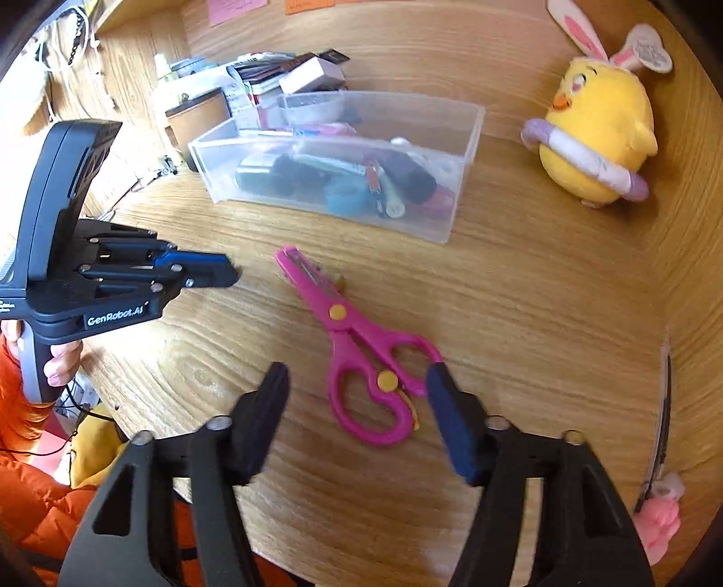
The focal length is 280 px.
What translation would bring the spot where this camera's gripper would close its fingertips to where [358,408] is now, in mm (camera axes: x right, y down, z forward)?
(0, 19, 5)

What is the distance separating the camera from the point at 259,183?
229mm

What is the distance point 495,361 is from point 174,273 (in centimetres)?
19.1

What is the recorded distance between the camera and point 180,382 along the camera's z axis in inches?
5.85

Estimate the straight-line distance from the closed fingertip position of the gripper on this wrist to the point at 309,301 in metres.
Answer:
0.05

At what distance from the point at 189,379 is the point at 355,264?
0.452ft

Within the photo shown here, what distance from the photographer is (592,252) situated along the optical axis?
0.597 feet

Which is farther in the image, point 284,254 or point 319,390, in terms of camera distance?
point 284,254

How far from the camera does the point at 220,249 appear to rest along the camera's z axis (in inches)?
8.72

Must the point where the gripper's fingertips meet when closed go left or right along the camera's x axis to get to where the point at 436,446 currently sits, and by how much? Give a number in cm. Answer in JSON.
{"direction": "right", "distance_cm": 3.8}

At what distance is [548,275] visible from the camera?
0.566 ft

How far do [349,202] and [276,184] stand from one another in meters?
0.07

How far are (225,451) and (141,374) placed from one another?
148 mm

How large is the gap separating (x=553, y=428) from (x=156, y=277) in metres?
0.23

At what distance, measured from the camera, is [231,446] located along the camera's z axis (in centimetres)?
6.5

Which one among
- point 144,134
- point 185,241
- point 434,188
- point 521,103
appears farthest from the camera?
point 144,134

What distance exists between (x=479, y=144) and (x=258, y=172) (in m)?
0.29

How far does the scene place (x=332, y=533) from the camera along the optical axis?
96 millimetres

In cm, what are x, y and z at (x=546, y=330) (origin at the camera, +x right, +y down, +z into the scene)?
(12.1, 2.0, 14.7)

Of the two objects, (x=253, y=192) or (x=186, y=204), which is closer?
(x=253, y=192)

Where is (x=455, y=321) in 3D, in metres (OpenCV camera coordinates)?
(0.059, 0.013, 0.160)

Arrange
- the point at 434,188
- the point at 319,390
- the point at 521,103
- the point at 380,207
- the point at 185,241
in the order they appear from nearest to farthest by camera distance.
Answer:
the point at 319,390 → the point at 434,188 → the point at 380,207 → the point at 185,241 → the point at 521,103

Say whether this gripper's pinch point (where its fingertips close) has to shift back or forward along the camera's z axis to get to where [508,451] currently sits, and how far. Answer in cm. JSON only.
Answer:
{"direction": "back", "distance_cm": 7.0}

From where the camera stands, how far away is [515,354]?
0.464ft

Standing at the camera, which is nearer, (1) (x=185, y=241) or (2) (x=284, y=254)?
(2) (x=284, y=254)

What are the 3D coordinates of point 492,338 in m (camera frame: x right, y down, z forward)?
(0.081, 0.023, 0.150)

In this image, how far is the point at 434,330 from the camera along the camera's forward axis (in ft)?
0.52
